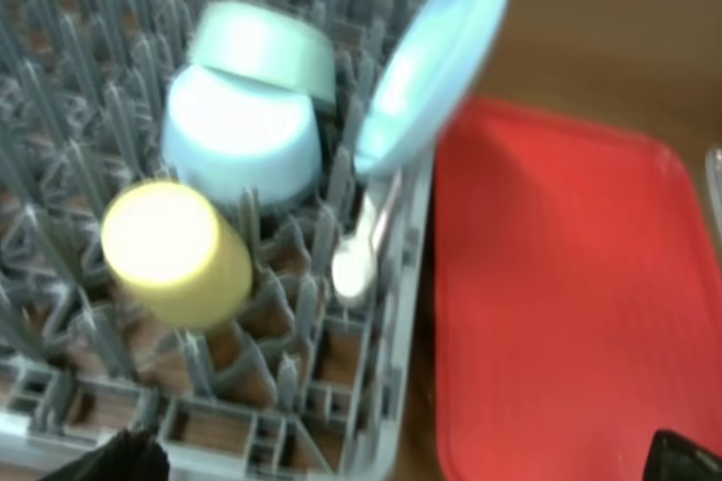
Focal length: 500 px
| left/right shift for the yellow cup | Left: 11.4 centimetres. |
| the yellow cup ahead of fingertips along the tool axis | 15.9 centimetres. |
